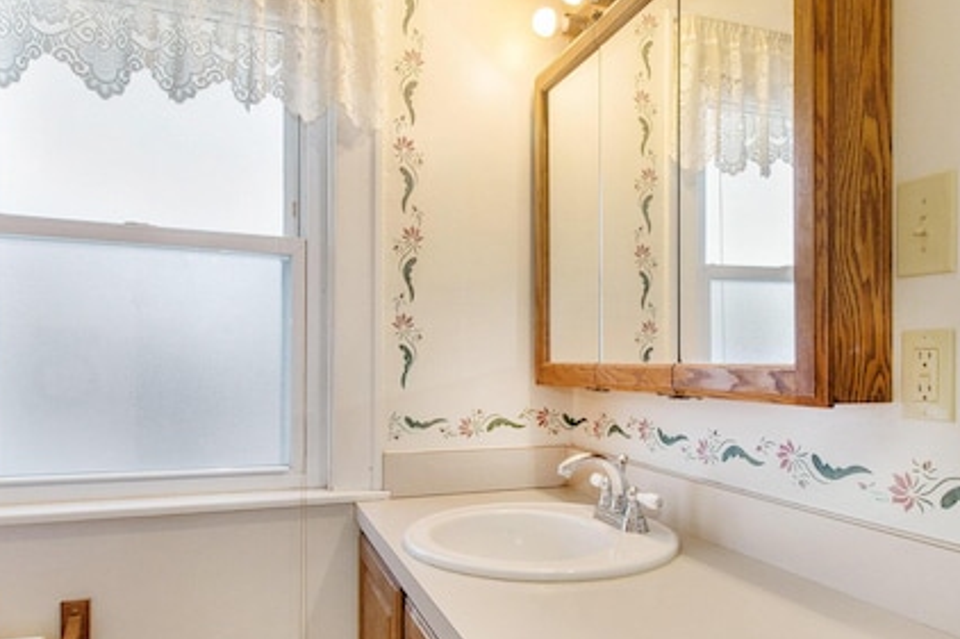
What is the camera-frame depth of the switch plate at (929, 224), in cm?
83.5
